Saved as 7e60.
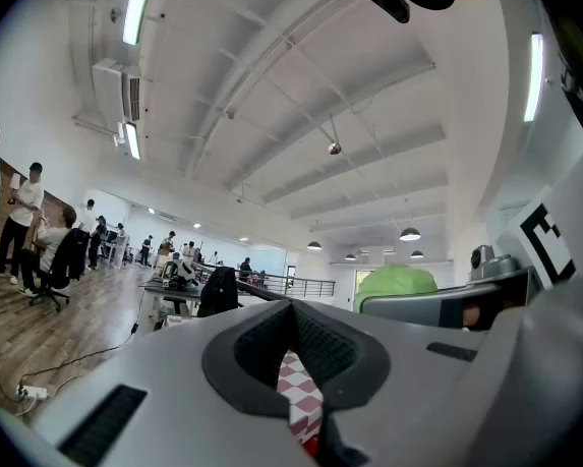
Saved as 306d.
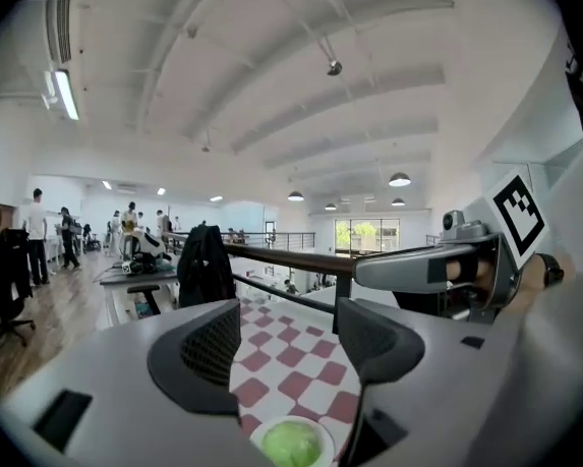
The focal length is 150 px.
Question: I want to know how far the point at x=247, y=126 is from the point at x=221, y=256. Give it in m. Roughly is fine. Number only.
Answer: 4.0

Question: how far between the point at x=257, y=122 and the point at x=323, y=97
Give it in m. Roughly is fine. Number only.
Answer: 1.7

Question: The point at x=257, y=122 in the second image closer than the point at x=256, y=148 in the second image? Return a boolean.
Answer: True

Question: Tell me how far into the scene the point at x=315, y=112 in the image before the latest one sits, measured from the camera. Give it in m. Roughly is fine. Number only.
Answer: 2.2

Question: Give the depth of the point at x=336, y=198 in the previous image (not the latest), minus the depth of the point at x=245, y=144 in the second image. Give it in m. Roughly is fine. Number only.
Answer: 0.8

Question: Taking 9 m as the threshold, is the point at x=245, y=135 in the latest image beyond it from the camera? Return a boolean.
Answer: False

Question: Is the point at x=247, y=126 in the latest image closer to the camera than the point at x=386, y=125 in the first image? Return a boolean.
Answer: False

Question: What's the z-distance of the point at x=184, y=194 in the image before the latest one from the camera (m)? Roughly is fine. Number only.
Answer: 4.1

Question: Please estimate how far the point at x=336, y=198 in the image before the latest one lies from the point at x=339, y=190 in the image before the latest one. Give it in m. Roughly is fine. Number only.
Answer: 0.5

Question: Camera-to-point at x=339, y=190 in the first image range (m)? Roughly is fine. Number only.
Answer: 4.4

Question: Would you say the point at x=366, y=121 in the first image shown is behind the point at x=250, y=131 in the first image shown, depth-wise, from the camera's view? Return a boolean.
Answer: False

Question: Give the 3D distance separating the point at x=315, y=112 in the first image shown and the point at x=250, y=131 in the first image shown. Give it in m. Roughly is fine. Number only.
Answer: 1.3

